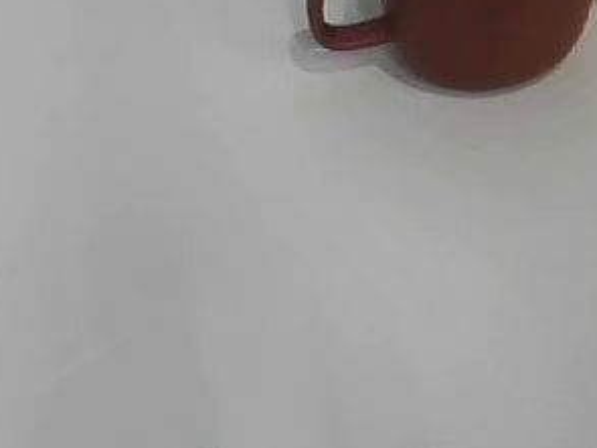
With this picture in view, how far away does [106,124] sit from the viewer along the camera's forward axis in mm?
436

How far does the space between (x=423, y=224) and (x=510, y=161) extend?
1.82 inches

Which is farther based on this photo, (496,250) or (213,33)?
(213,33)

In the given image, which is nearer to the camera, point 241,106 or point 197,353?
point 197,353

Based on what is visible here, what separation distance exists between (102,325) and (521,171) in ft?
0.546

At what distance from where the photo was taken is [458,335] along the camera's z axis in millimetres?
331

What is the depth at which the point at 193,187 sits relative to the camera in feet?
1.308

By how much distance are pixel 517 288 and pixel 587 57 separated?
0.129 meters

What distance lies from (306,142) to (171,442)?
145 mm

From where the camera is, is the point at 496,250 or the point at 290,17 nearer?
the point at 496,250

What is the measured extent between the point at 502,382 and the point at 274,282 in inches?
3.55

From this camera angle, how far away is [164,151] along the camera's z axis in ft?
1.370

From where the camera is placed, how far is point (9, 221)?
0.399 metres

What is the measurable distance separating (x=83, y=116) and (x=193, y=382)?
16.0 centimetres

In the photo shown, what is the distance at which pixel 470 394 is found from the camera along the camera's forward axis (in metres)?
0.314

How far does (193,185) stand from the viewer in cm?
40.0

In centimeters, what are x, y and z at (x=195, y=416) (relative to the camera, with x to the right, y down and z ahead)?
(-3.4, 6.3, 32.2)

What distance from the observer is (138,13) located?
495 millimetres

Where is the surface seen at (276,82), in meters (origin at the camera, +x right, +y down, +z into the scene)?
(-0.010, -0.062, 0.440)

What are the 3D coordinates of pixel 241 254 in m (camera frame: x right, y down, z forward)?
(-0.021, 0.011, 0.370)

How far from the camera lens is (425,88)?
422 mm
